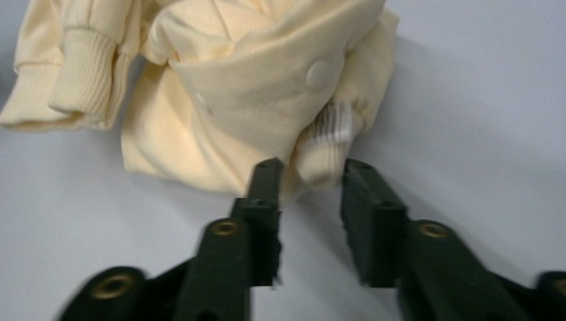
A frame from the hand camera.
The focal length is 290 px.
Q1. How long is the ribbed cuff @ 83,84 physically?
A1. About 3.3 centimeters.

